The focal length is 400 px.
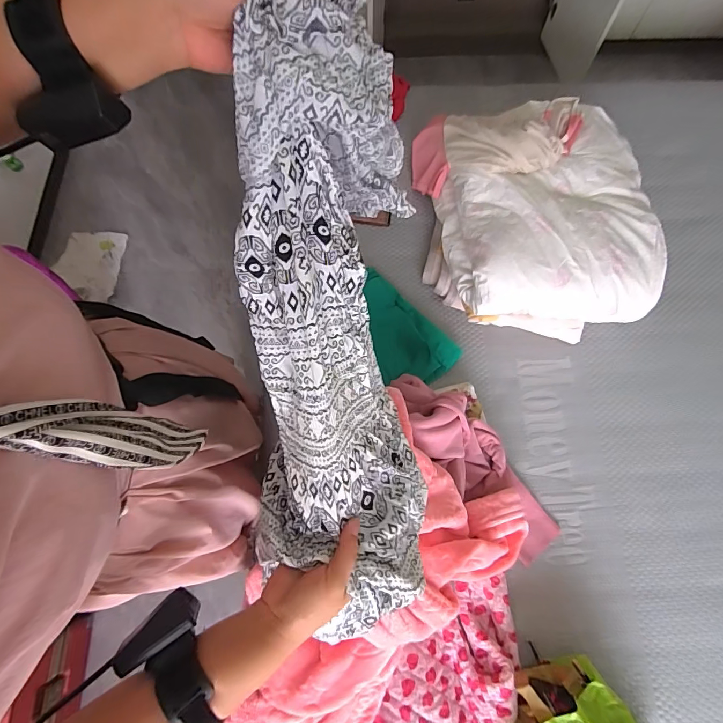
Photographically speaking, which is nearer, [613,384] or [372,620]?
[372,620]

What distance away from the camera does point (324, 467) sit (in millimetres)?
379

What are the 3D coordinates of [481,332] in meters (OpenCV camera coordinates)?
(0.259, -0.062, 0.865)

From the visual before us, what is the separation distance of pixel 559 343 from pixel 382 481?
60.8 cm

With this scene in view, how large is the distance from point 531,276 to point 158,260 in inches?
52.22

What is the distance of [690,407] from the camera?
2.676 ft

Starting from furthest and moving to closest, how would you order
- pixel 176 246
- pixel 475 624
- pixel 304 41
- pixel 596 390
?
pixel 176 246, pixel 596 390, pixel 475 624, pixel 304 41

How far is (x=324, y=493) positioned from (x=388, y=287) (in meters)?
0.575

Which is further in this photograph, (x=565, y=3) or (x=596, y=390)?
(x=565, y=3)

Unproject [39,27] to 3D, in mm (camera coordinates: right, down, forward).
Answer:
(-211, -219, 264)

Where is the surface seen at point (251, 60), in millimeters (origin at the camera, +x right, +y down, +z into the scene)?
(-77, -212, 284)

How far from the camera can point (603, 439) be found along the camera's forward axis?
797mm

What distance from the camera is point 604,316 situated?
784 millimetres

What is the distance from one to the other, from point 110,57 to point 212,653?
46.7cm

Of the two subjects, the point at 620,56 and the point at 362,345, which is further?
the point at 620,56

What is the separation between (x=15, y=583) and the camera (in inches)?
7.37

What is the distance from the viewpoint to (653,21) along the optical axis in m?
1.634

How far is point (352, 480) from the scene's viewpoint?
40.3 centimetres

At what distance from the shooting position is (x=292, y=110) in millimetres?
292

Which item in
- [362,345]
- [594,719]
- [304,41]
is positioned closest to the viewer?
[304,41]

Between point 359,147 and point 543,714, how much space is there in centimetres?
79.2

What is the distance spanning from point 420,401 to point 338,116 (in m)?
0.491

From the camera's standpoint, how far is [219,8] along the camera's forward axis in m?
0.269
